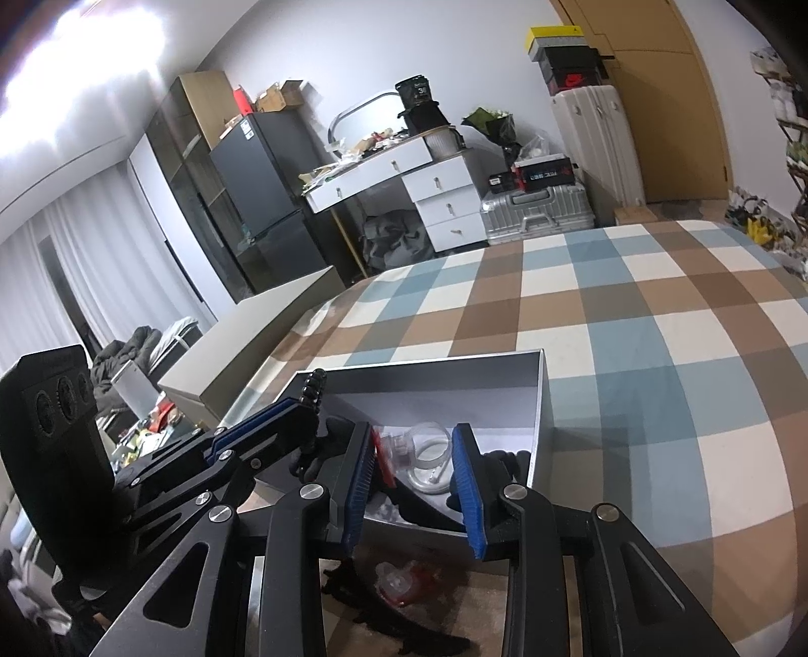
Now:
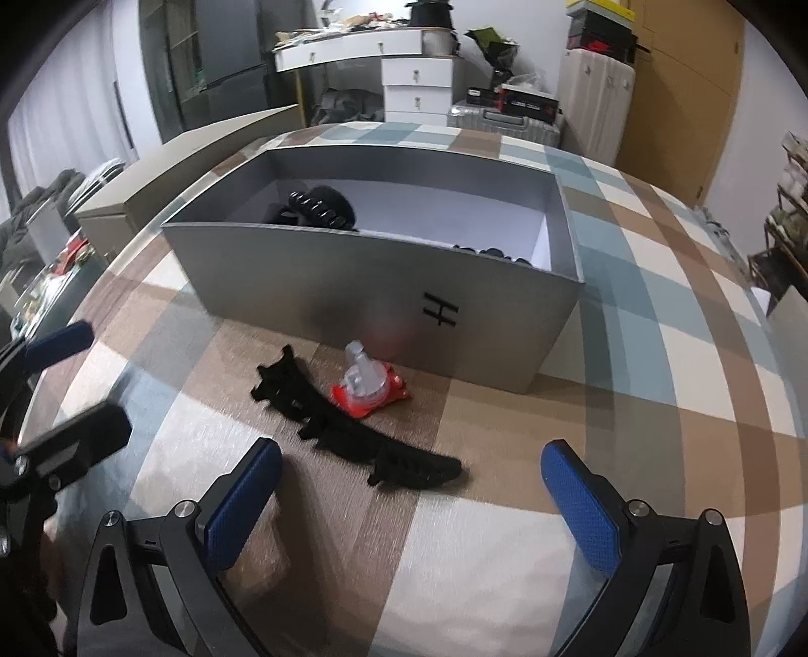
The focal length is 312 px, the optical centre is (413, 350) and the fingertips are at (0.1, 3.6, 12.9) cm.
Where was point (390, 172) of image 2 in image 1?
[409, 384]
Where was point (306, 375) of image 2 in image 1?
[360, 577]
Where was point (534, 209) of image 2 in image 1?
[528, 386]
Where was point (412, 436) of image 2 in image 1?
[438, 619]
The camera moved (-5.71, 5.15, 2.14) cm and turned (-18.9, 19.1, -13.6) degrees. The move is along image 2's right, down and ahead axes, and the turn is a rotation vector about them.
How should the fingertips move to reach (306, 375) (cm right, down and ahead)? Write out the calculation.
In image 1: (360, 577)
Lens distortion: too large to triangulate
Depth ≈ 13.4 cm
Right of the camera ≈ -4.8 cm
Down from the camera ≈ 1.1 cm
From the fingertips = (right, down, depth) - fingertips = (-4.8, 1.1, 13.4) - (0.1, 3.6, 12.9) = (-4.9, -2.5, 0.5) cm
Would the fingertips close on that exact spot? no
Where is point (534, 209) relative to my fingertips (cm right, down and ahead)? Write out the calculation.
In image 1: (528, 386)
Lens distortion: too large to triangulate
Depth ≈ 15.2 cm
Right of the camera ≈ 6.7 cm
Down from the camera ≈ -7.9 cm
From the fingertips = (right, down, depth) - fingertips = (6.7, -7.9, 15.2) - (0.1, 3.6, 12.9) = (6.6, -11.5, 2.3) cm
Would the fingertips close on that exact spot? no
